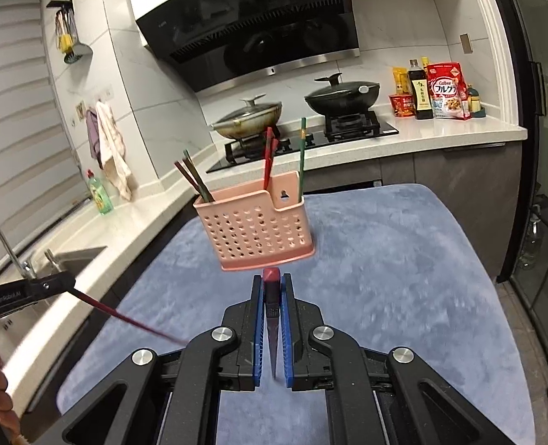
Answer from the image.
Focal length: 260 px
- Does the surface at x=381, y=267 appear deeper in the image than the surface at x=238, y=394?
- Yes.
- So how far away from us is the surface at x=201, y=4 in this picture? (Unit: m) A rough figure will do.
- About 0.73m.
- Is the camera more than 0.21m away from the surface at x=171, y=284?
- Yes.
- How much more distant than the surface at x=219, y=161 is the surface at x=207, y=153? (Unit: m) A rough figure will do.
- About 0.22m.
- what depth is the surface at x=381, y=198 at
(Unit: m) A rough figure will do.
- About 0.57m.
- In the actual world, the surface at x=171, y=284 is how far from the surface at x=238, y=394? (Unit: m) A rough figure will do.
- About 0.30m.
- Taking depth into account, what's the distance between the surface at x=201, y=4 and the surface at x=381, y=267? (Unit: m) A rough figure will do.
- About 1.11m.
